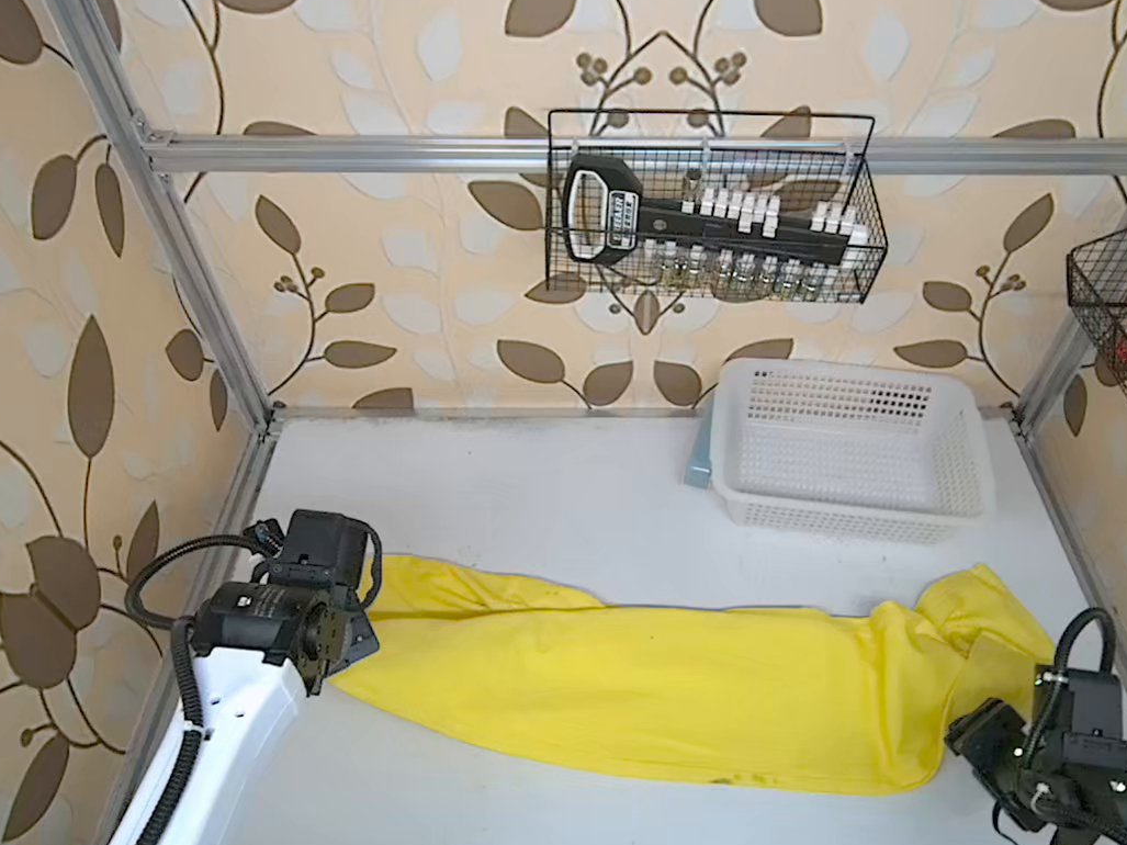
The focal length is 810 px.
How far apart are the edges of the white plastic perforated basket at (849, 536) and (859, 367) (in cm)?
26.9
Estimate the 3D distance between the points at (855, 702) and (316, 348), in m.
0.877
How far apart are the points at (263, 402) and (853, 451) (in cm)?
89.7
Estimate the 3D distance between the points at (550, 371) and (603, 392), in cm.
9.2
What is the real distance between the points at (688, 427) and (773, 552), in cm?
25.0
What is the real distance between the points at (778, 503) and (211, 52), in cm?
82.4
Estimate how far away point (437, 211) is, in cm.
100.9
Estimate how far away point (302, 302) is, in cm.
111.5
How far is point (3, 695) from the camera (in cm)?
74.7
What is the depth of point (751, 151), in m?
0.917
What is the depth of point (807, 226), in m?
0.844
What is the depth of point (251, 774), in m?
0.489
